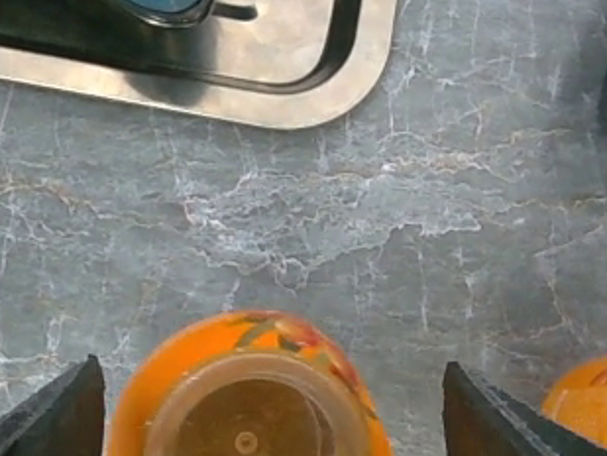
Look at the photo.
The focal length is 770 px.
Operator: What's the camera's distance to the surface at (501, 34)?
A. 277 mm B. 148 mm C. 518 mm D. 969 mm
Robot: A
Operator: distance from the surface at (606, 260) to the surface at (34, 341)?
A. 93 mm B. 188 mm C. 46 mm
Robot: B
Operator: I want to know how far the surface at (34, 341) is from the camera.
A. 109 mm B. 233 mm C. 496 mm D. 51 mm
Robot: B
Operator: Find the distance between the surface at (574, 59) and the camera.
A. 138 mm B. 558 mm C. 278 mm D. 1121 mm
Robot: C
